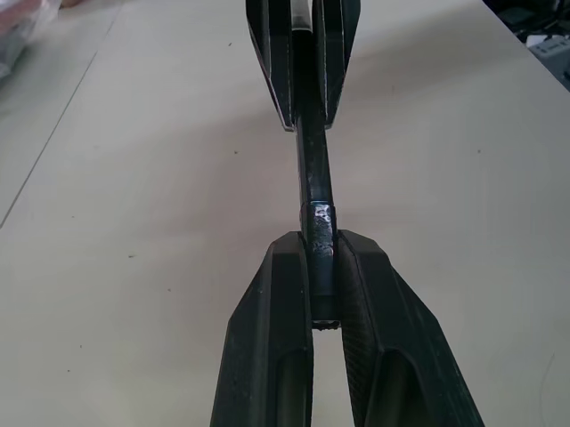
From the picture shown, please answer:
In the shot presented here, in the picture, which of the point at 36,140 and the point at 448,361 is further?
the point at 36,140

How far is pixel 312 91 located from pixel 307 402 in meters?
0.089

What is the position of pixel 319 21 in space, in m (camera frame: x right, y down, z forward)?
(0.011, -0.060, 0.108)

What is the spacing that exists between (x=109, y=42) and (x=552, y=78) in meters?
0.444

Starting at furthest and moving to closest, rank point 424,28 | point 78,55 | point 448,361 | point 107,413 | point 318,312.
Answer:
1. point 78,55
2. point 424,28
3. point 107,413
4. point 318,312
5. point 448,361

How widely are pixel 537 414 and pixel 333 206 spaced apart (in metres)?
0.104

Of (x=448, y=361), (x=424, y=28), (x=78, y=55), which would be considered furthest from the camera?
(x=78, y=55)

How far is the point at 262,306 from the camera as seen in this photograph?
0.068m

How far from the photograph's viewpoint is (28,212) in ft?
0.830

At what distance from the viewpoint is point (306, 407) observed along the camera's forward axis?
0.208ft

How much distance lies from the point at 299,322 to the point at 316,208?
3.9cm

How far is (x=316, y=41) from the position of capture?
112 millimetres

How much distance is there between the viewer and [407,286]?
7.0 cm

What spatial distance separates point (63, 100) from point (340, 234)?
1.204 ft

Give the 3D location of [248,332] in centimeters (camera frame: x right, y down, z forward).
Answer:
(-0.7, 2.1, 6.4)

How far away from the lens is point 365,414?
0.218ft

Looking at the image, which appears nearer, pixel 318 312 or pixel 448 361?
pixel 448 361

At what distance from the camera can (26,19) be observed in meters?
0.404

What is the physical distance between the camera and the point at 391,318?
0.208 feet

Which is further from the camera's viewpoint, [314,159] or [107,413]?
[107,413]

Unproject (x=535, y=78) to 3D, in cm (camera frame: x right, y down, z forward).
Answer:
(15.7, -8.6, 21.8)

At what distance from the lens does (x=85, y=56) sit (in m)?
0.406

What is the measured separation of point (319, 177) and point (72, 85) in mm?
373
